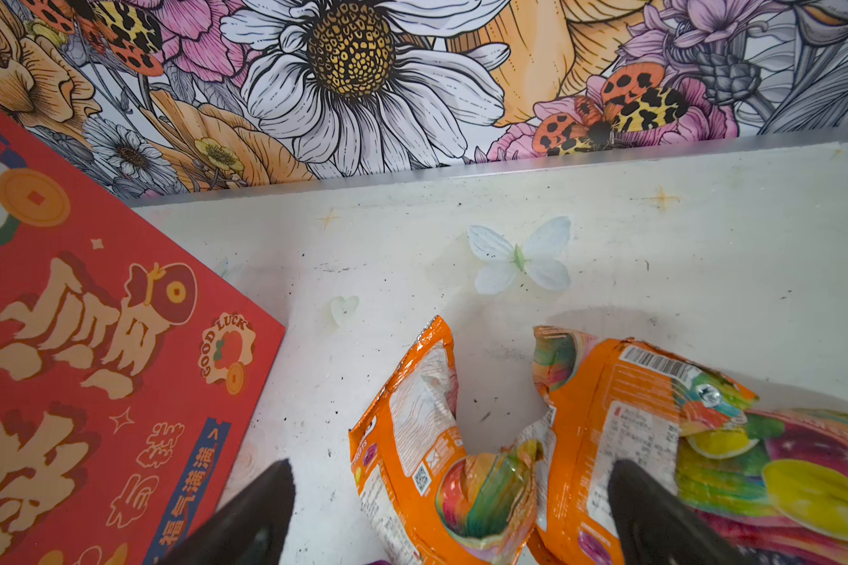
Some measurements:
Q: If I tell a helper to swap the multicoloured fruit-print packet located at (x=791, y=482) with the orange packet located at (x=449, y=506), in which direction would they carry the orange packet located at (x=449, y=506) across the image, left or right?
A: Right
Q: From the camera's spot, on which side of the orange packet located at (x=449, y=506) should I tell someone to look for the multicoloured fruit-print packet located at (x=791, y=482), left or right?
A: Right
